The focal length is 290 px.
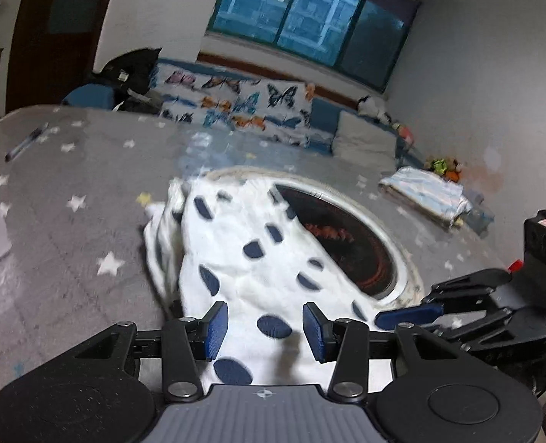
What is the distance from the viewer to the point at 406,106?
2.65 m

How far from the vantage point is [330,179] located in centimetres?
55.0

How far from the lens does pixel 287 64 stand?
244.2cm

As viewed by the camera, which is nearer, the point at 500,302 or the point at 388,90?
the point at 500,302

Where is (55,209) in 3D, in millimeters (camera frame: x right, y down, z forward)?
(-219, -16, 226)

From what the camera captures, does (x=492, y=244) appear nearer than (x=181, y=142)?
No

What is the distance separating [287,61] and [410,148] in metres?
1.43

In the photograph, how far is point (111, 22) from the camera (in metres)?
1.45

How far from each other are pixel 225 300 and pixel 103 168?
27.1 cm

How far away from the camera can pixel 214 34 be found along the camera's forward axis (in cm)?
216.5

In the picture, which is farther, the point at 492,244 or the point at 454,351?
the point at 492,244

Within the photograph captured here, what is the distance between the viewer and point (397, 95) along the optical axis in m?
2.79

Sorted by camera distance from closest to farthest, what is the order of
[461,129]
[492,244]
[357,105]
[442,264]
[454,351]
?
[454,351]
[442,264]
[492,244]
[461,129]
[357,105]

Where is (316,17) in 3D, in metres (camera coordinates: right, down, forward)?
(0.470, -2.154, 2.400)

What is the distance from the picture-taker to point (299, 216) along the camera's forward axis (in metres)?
0.39

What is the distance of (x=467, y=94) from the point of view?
6.201 ft

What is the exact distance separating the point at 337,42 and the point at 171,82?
195.0 centimetres

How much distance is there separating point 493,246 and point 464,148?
0.87 m

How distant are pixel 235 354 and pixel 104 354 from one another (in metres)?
0.08

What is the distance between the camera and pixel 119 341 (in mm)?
78

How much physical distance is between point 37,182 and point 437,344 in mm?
383

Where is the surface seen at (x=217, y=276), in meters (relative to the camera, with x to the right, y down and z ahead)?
(-0.035, 0.034, 0.174)

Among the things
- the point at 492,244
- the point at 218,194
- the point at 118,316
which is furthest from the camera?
the point at 492,244
